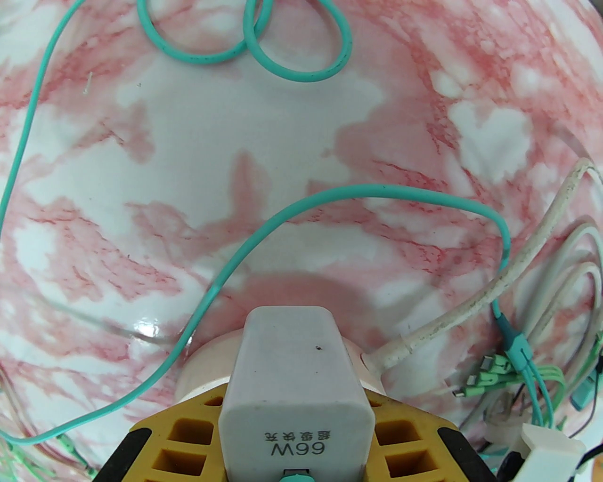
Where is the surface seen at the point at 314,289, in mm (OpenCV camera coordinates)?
(9, 19, 124)

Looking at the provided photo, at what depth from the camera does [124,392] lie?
13.5 centimetres

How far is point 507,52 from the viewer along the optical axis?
0.098 m

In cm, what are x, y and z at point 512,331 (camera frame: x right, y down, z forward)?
(12.0, 4.9, 13.6)

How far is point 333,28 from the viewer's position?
9.4 cm

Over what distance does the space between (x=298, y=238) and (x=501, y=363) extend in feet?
0.450

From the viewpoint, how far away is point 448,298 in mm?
133

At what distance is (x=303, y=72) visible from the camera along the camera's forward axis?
9.8 cm

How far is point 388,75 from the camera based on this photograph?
0.101 meters

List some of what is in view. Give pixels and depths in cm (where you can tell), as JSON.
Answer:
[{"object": "white cord", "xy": [508, 278]}, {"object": "teal cable", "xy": [377, 193]}, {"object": "plug", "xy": [292, 376], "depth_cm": 5.8}, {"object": "round pink socket", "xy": [207, 372], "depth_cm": 11.2}]

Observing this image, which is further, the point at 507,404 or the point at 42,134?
the point at 507,404

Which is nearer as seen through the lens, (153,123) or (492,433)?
(153,123)

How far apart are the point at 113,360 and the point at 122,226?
0.229 ft

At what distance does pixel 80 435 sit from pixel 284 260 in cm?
19.5

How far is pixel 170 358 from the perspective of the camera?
0.419 ft

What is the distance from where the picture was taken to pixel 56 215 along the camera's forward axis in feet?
0.342

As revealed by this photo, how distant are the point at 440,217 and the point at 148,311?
0.416ft

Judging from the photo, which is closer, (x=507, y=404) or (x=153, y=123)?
(x=153, y=123)
